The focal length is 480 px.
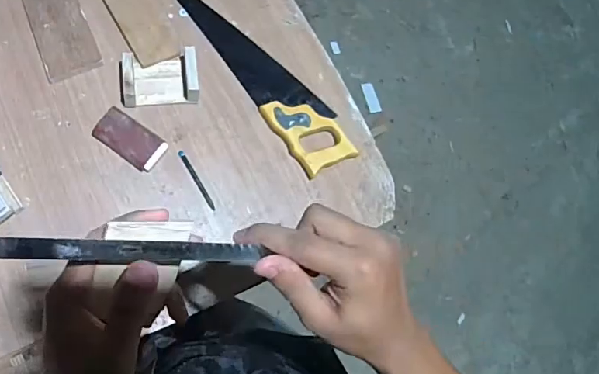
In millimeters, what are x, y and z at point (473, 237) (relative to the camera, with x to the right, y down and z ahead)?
(706, 177, 1816)

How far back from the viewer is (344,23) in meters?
1.79

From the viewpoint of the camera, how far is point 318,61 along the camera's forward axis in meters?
0.83

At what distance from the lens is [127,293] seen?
0.24 meters

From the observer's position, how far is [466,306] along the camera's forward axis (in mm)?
1735

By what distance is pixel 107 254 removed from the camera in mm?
235

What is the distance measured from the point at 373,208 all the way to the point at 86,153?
47.3cm

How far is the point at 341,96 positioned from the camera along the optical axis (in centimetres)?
83.3

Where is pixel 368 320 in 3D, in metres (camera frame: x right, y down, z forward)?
(0.049, 0.087, 0.311)

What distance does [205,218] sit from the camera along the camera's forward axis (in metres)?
0.71

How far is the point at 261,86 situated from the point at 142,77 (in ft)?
0.64

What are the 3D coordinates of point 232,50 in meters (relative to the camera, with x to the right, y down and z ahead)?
(-0.104, -0.234, 0.790)

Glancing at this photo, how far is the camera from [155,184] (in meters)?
0.70

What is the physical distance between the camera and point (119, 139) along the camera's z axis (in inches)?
26.64
